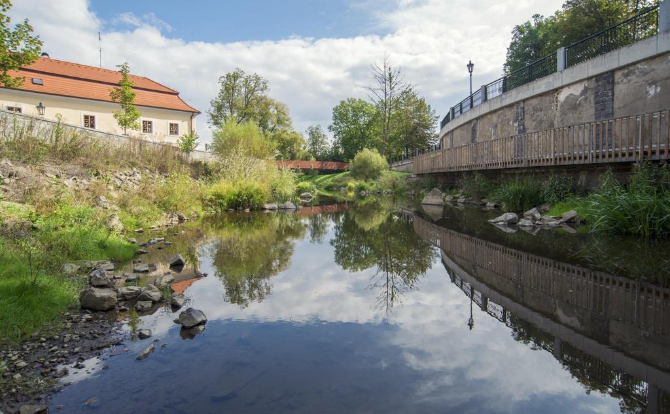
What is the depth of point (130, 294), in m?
5.645
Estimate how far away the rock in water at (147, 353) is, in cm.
392.5
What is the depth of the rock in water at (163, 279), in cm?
633.6
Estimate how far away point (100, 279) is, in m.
6.066
